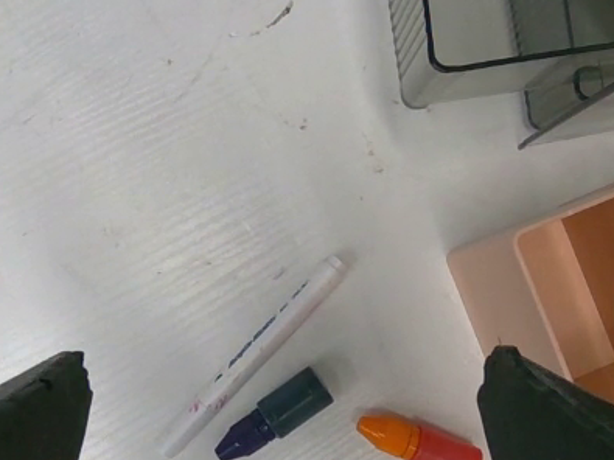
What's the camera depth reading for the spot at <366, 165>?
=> 335 mm.
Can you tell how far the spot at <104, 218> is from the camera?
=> 321 mm.
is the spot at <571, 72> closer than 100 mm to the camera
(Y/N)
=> N.
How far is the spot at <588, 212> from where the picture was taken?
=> 313 mm.
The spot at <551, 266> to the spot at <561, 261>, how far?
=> 6 mm.
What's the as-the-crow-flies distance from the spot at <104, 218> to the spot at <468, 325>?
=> 184 mm.
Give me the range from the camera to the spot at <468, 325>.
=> 329 mm.
